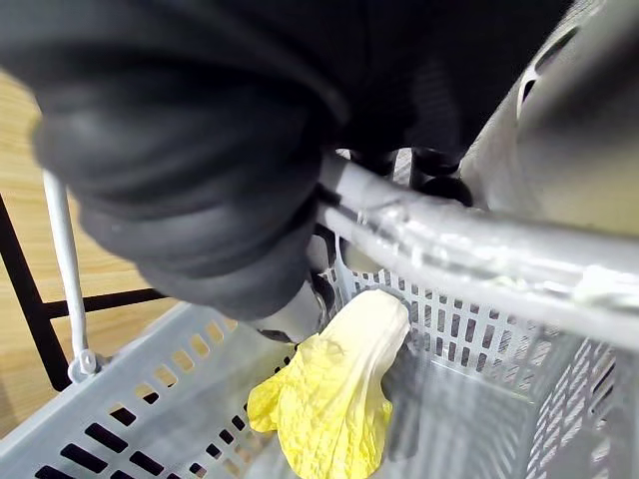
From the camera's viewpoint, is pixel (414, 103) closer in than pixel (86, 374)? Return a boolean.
True

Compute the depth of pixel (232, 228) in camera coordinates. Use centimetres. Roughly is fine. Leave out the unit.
6

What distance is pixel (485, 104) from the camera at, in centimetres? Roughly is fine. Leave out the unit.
6

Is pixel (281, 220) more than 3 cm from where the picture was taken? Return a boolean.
True

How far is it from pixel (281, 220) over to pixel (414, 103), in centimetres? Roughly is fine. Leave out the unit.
4

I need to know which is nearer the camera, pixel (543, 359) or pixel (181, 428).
pixel (181, 428)

